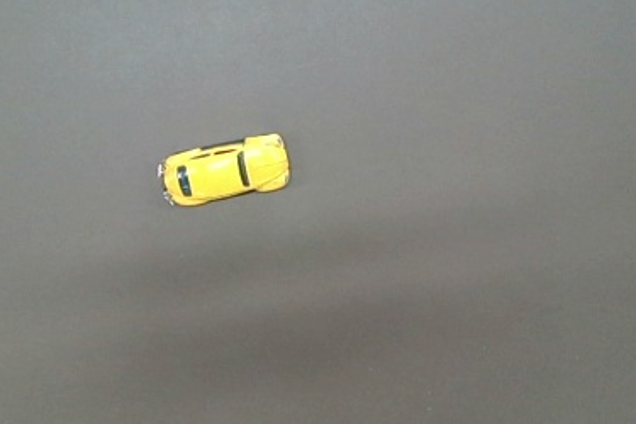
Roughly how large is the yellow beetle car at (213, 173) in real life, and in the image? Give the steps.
True size ≈ 11.0 cm
Edges: (161, 184), (289, 158)
Apparent size = √((289 − 161)² + (184 − 158)²) = 131 px
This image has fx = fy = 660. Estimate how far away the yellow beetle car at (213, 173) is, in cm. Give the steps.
Depth = focal length × true size ÷ apparent size = 660 × 11.0 ÷ 131 = 55.4 cm
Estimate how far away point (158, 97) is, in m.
0.56
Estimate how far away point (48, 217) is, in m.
0.57
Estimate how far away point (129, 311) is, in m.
0.59
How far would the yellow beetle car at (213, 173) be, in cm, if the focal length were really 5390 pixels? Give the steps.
Depth = focal length × true size ÷ apparent size = 5390 × 11.0 ÷ 131 = 452.6 cm
